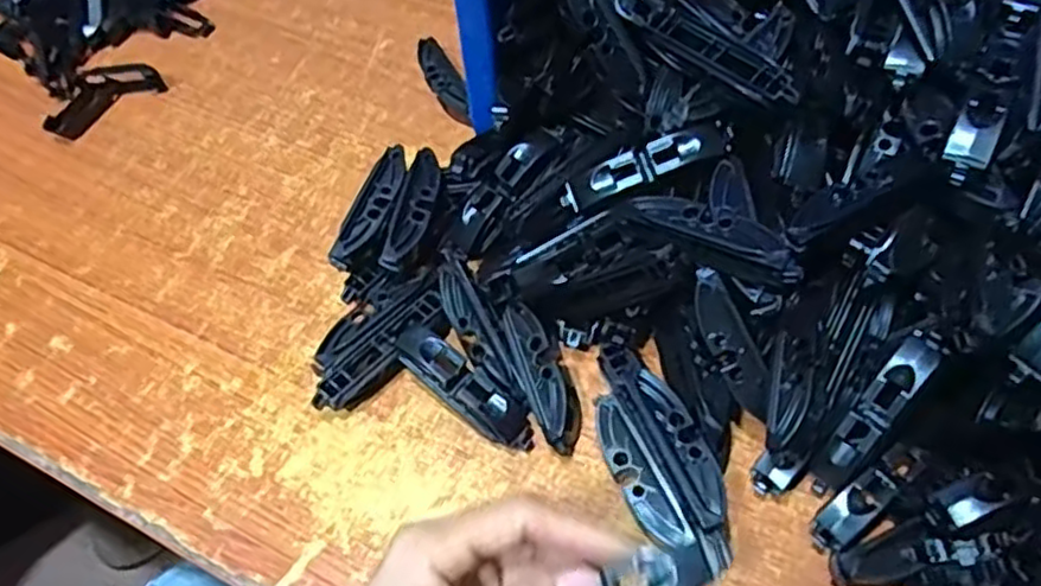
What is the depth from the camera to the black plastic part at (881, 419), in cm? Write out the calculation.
Edge pixels: (933, 332), (823, 489)
Physical span parallel to the image plane ~ 8.0 cm
Span in pixels = sqrt((933 - 823)**2 + (489 - 332)**2) = 192 px
Focal length ~ 770 px
Depth = focal length * physical span / span in pixels = 770 * 8.0 / 192 = 32.1 cm
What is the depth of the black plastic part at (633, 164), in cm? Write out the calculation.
Edge pixels: (559, 200), (723, 135)
Physical span parallel to the image plane ~ 8.1 cm
Span in pixels = sqrt((723 - 559)**2 + (200 - 135)**2) = 176 px
Depth = focal length * physical span / span in pixels = 770 * 8.1 / 176 = 35.4 cm
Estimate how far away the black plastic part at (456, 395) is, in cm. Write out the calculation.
Edge pixels: (399, 336), (533, 443)
Physical span parallel to the image plane ~ 8.0 cm
Span in pixels = sqrt((533 - 399)**2 + (443 - 336)**2) = 171 px
Depth = focal length * physical span / span in pixels = 770 * 8.0 / 171 = 36.0 cm
